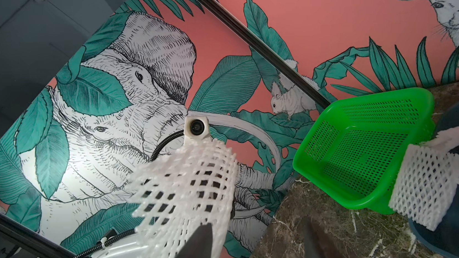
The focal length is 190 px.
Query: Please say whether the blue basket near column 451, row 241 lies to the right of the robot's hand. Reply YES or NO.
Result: YES.
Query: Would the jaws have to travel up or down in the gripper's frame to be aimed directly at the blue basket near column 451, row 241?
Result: down
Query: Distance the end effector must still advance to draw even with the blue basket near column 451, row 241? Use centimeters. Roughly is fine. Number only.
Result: 11
